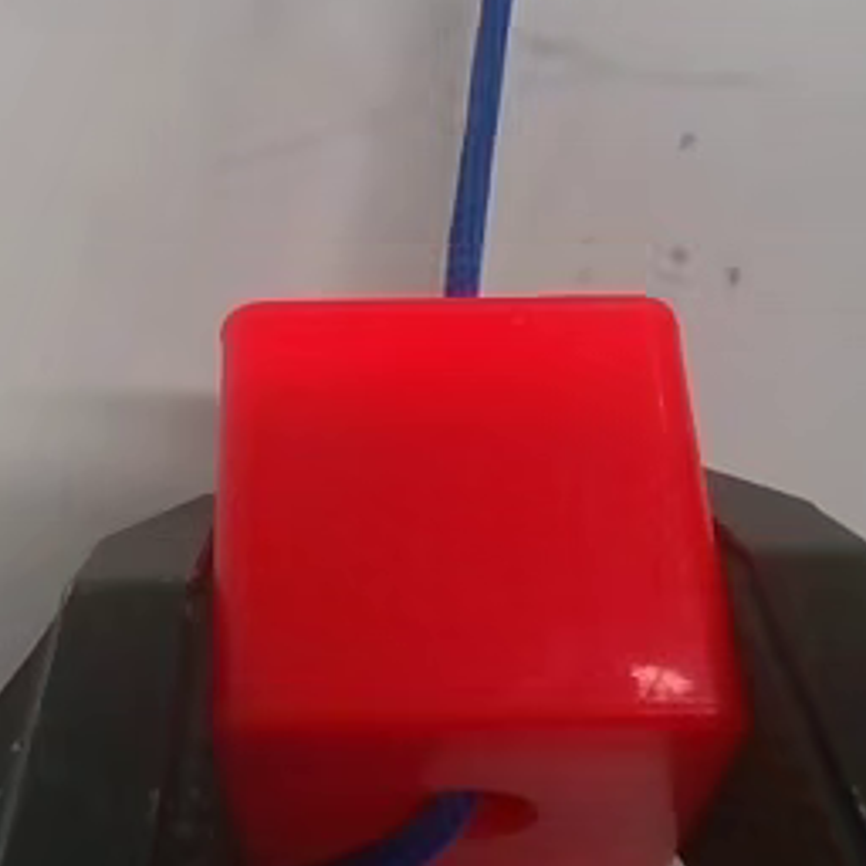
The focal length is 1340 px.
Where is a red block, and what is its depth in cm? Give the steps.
Pixel: (465, 580)
Edges: (218, 593), (725, 593)
Size in the image = 725 - 218 = 507 px
Real size: about 2.9 cm
Distance = focal length * real size / size in the image = 1340 * 2.9 / 507 = 7.7 cm
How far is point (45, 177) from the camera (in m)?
0.118
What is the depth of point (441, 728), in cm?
7.1
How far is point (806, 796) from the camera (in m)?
0.064
